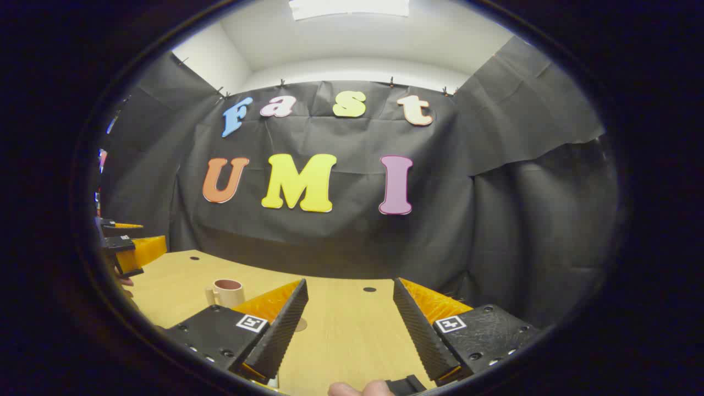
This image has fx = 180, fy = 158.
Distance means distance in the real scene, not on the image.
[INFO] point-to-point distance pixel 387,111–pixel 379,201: 63.7 centimetres.
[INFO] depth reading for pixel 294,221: 77.0 centimetres.
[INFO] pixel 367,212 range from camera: 76.1 centimetres.
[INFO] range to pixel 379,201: 76.6 centimetres.
